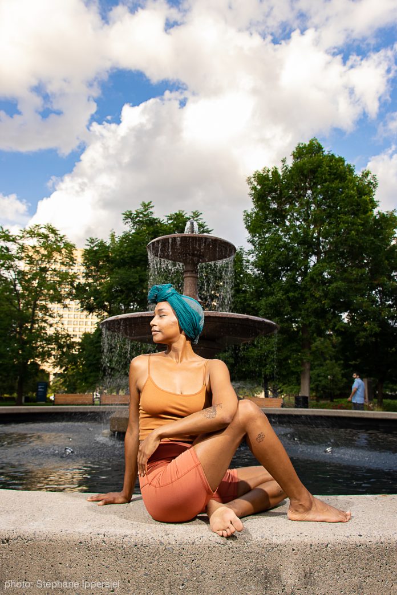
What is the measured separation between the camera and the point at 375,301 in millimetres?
26875

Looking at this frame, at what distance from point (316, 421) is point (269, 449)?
11.3m

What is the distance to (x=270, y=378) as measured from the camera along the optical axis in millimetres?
30969

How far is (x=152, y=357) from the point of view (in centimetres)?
283

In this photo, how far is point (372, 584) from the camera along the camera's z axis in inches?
80.6

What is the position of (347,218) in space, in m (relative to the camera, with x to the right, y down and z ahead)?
(7.63, -4.06, 25.08)

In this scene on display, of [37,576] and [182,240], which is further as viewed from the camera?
[182,240]

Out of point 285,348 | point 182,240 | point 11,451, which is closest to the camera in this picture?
point 11,451

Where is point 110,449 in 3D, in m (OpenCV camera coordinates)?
(-1.51, 2.63, 8.41)

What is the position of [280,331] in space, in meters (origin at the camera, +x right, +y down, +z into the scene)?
(4.48, 1.86, 26.73)

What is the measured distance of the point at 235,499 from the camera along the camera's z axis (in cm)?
258

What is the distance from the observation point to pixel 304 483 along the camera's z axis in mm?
5898

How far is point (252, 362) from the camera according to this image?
28125 mm

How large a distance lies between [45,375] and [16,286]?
22.8 ft

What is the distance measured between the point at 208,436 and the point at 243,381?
3027 centimetres

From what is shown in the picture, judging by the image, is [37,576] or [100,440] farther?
[100,440]

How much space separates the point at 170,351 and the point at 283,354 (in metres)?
24.4

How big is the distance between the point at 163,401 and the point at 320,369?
4226 centimetres

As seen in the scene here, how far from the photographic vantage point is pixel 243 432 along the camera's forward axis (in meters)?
2.43

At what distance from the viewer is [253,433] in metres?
2.41

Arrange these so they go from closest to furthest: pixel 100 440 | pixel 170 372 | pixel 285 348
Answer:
pixel 170 372, pixel 100 440, pixel 285 348

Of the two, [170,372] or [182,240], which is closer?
[170,372]

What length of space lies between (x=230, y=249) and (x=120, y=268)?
17187 millimetres
